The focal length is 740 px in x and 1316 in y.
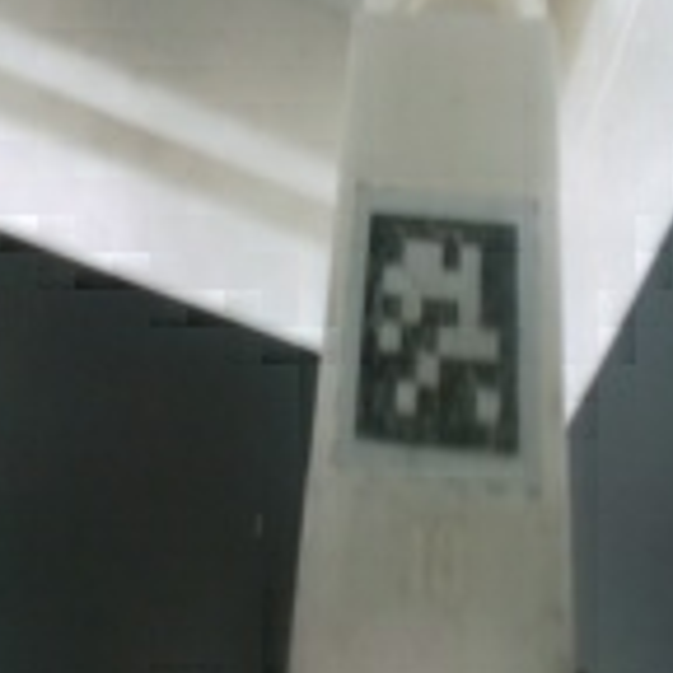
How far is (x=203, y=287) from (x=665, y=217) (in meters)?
0.093

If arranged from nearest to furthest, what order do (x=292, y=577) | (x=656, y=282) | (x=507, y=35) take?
(x=507, y=35)
(x=656, y=282)
(x=292, y=577)

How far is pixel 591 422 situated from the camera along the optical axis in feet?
0.709

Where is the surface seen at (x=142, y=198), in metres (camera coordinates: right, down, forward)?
(-0.039, -0.016, 0.150)

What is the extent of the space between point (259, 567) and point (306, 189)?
155 millimetres

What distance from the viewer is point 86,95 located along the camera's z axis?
141 mm

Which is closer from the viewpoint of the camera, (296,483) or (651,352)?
(651,352)

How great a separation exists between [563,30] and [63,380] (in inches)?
6.75

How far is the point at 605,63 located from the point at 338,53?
0.054m

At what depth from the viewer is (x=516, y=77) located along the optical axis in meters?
0.089

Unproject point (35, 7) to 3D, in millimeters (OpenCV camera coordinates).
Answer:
(-55, -34, 140)

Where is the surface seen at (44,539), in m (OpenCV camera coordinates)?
(-0.111, 0.044, 0.291)

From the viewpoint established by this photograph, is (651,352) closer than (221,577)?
Yes

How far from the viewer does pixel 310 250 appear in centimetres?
15.0

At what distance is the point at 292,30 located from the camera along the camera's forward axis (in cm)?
15.0

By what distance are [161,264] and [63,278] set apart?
6.7cm

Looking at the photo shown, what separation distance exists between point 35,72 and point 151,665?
23.0cm

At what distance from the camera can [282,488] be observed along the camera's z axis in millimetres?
253

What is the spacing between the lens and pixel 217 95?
0.141 meters

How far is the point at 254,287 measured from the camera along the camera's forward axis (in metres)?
0.157

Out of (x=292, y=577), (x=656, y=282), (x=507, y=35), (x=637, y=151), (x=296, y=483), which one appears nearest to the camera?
(x=507, y=35)

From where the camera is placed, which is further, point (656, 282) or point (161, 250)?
point (656, 282)

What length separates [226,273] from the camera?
0.156 meters
